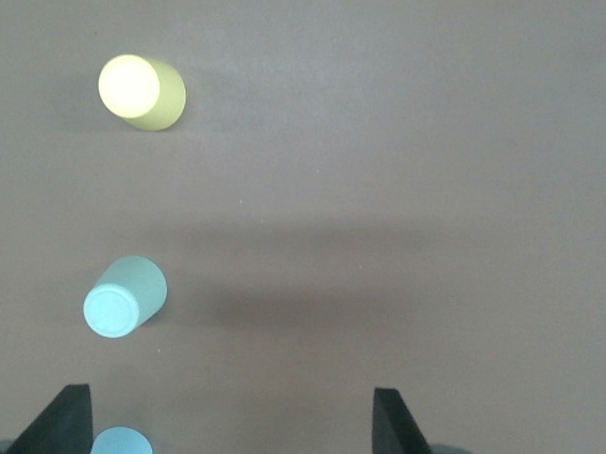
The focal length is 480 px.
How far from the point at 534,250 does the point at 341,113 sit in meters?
0.269

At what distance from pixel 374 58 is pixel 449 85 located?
0.087m

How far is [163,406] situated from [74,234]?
23.2 cm

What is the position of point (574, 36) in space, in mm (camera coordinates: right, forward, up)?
(286, 523, 202)

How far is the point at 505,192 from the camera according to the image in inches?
21.53

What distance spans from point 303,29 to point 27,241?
15.34 inches

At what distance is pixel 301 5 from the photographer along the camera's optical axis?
0.501 m

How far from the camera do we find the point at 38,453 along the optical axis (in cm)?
11.1

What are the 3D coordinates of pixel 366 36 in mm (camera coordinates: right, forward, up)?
(67, 511, 202)

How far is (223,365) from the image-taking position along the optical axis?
0.563 m

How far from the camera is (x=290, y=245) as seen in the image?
1.783 feet

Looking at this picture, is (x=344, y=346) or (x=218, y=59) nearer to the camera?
(x=218, y=59)

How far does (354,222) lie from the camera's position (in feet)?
1.782

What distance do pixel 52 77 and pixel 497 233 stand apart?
52.2 centimetres

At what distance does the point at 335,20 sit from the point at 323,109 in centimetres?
9.3

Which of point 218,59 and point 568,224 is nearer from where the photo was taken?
point 218,59

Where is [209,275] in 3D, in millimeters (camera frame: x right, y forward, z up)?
(-108, 544, -55)

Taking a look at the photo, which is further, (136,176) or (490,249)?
(490,249)

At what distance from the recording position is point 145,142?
51.6cm

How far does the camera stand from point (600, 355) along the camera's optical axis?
1.920 ft

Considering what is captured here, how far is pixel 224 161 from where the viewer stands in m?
0.524
